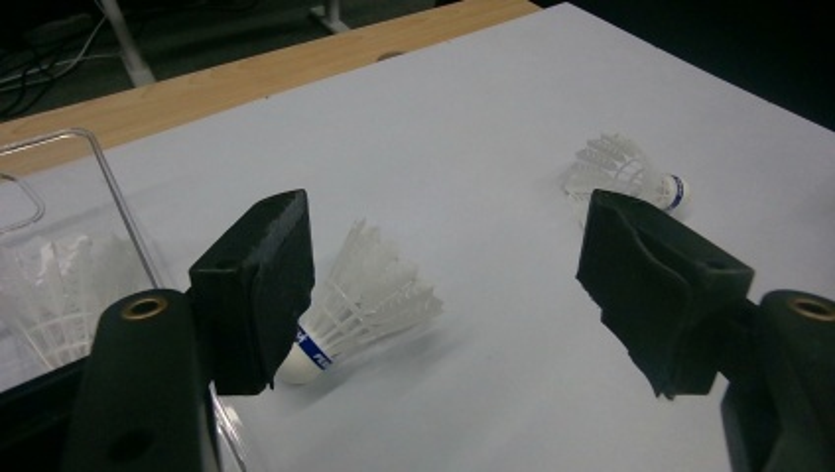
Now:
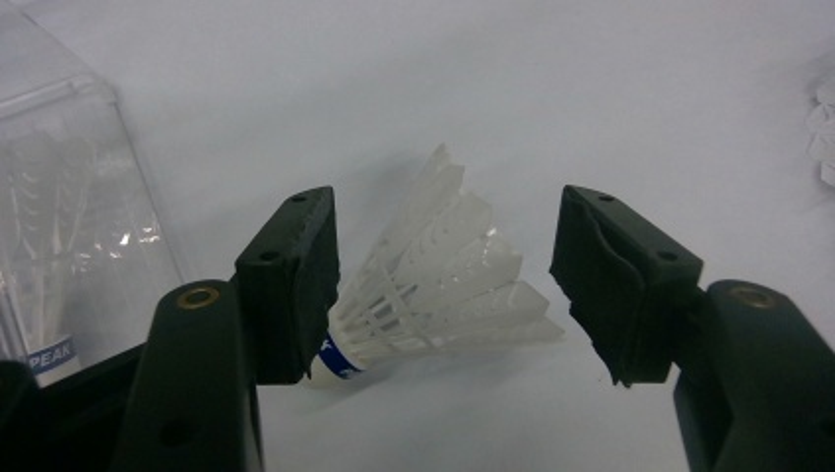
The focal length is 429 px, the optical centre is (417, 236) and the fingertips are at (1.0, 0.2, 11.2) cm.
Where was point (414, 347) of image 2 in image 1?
[368, 341]
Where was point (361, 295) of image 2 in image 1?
[328, 307]
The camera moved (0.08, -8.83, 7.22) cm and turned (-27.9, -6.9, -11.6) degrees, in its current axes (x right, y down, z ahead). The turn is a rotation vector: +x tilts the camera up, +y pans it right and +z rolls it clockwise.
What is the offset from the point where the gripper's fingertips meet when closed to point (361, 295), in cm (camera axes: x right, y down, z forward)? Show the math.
In image 1: (328, 307)
Lens distortion: small
Without the rotation = (328, 307) rotated by (27.9, 6.9, 11.6) degrees = (388, 79)
Shift in y = 79 − 295 = -216 px
Pixels from centre = 79 − 236 = -157 px
Depth = (focal length × move down − pixels from centre × move ahead) / shift = (429 × (-8.83) − (-157) × 7.22) / (-216) = (-3788.07 − (-1133.54)) / (-216) = -2654.53 / (-216) = 12.3 cm
Right of the camera = (x − centre x) × depth / focal length = (361 − 417) × 12.3 / 429 = -1.6 cm
Down from the camera = (y − centre y) × depth / focal length = (295 − 236) × 12.3 / 429 = 1.7 cm
From the fingertips = (right, down, depth) − fingertips = (-1.6, 1.7, 12.3) − (1.0, 0.2, 11.2) = (-2.6, 1.5, 1.1) cm
Would closing now pinch that exact spot? maybe
